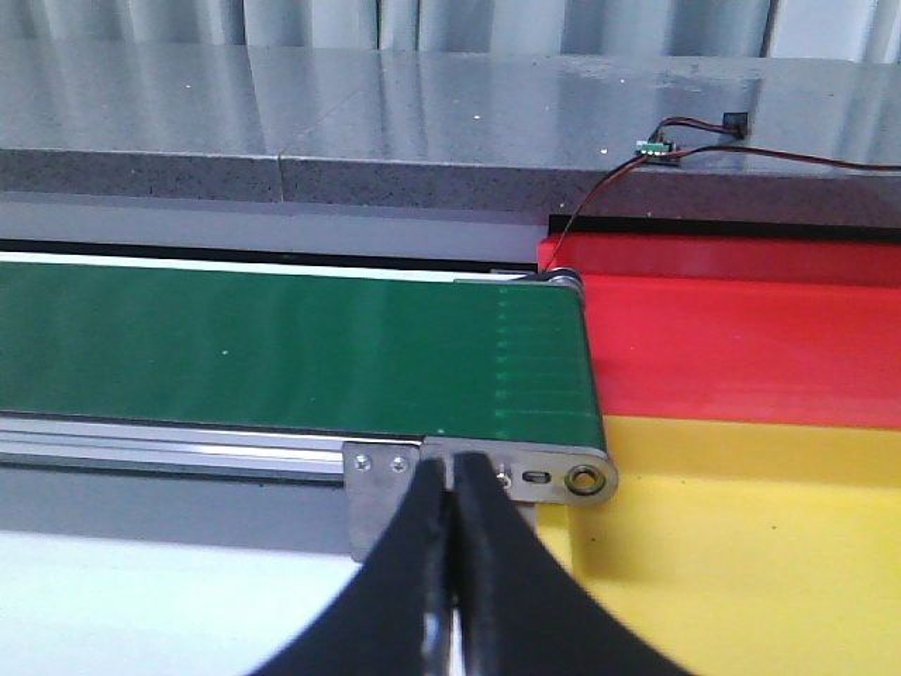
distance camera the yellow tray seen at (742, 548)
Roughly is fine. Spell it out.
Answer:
thirteen inches
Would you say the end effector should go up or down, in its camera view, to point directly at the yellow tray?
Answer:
down
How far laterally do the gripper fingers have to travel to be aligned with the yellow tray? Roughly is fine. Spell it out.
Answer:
right by five inches
